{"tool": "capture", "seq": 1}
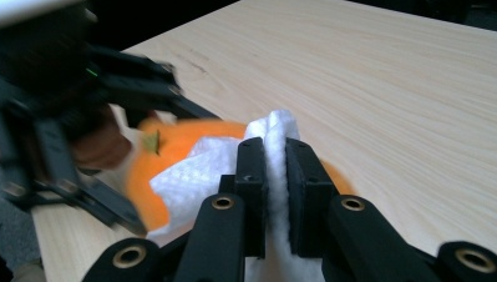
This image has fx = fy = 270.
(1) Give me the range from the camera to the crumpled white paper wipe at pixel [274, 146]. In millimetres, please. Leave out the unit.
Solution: 105
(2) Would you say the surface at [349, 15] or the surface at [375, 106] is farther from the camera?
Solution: surface at [349, 15]
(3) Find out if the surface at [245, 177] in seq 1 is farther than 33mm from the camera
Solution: yes
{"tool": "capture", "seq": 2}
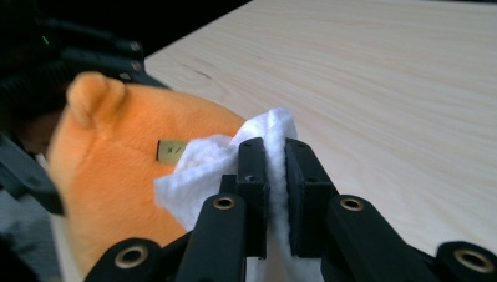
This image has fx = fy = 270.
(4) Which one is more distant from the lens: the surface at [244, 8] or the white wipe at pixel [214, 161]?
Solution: surface at [244, 8]
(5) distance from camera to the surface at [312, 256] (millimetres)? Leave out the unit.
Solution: 79
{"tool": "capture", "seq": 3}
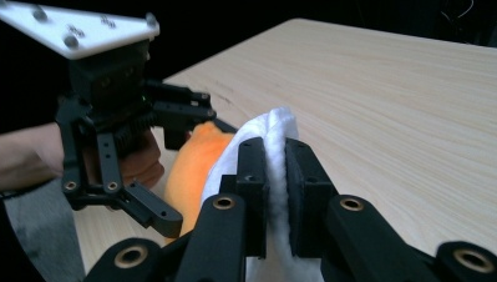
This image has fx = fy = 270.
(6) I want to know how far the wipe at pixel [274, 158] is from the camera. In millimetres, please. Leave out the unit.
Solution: 99
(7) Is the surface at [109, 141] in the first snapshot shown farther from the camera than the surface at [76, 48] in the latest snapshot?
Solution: yes
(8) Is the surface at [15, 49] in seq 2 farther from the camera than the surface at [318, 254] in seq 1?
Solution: yes
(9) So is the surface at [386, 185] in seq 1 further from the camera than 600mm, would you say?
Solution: no
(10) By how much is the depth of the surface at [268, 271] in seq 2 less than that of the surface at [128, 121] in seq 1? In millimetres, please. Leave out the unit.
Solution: 110
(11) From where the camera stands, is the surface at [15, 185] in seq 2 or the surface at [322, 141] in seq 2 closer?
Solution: surface at [15, 185] in seq 2
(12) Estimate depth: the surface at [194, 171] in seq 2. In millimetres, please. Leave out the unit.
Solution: 111
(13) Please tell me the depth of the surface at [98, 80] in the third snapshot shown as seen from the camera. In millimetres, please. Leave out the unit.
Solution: 176
